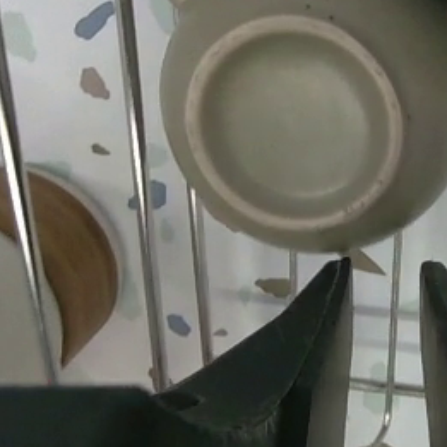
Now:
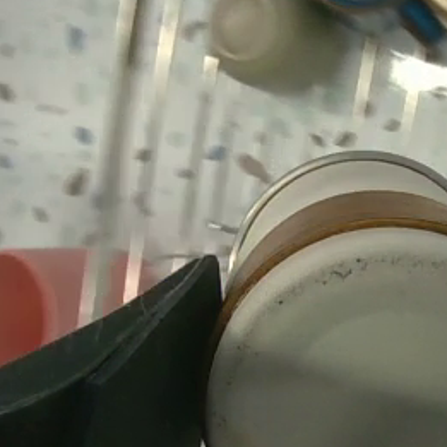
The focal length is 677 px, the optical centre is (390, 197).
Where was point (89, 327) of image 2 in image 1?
on the gripper
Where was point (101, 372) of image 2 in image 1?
on the gripper
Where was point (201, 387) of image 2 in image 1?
on the gripper
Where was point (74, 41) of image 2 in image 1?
out of view
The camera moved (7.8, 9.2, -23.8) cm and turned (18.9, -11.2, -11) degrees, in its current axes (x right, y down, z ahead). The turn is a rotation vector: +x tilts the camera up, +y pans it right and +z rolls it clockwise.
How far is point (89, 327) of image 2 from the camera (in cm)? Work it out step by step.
In image 1: it moves with the camera, so can't triangulate
Depth ≈ 10.3 cm
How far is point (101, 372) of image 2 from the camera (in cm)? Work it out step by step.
In image 1: it moves with the camera, so can't triangulate
Depth ≈ 8.8 cm
